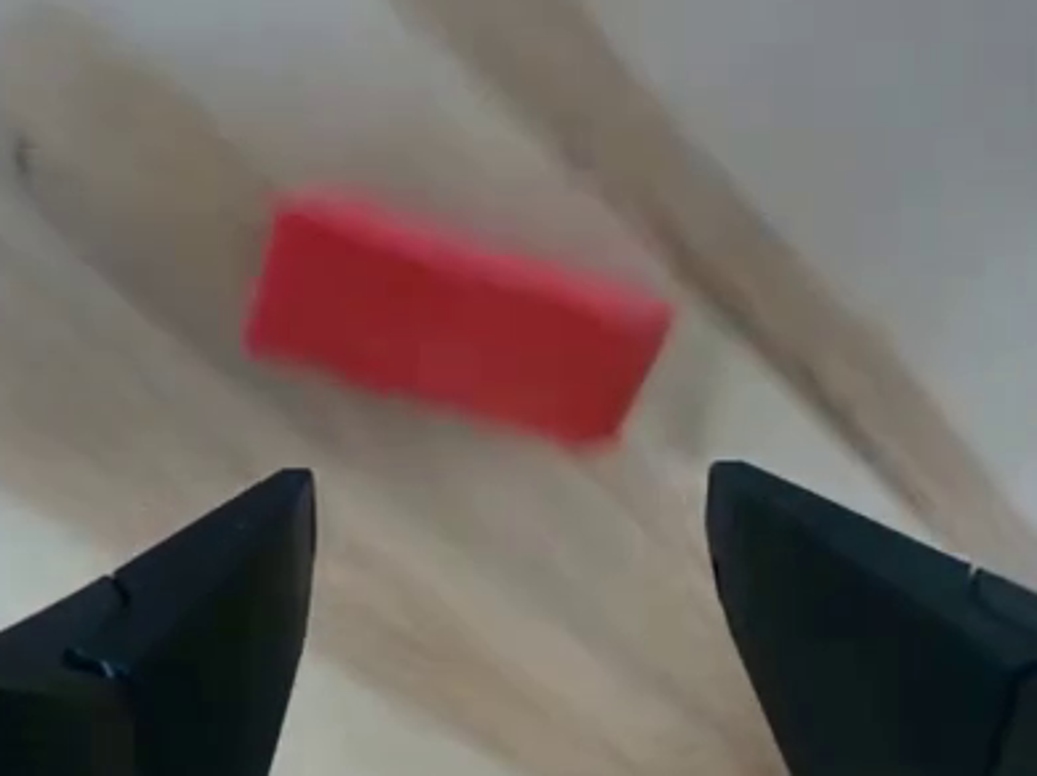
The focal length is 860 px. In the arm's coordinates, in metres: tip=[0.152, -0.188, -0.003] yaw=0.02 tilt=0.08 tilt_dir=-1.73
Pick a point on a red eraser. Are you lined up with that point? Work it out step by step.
Red eraser: pixel (461, 320)
Where the gripper would land: (511, 466)
Offset right in the image ≈ -0.007 m
Offset up in the image ≈ 0.023 m
Image right, in the arm's axes = (cos(yaw), sin(yaw)) = (cos(0.02), sin(0.02)) = (1.000, 0.020)
Image up, in the arm's axes = (-sin(yaw), cos(yaw)) = (-0.020, 1.000)
Move = offset right × image right + offset up × image up = -0.007 × (1.000, 0.020) + 0.023 × (-0.020, 1.000) = (-0.007, 0.023) m
New position = tip + move = (0.152, -0.188) + (-0.007, 0.023) = (0.145, -0.165) m
Distance to move = √((-0.007)² + 0.023²) = 0.024 m
Lined up (within 0.02 m)? 0.024 ≥ 0.02, so no
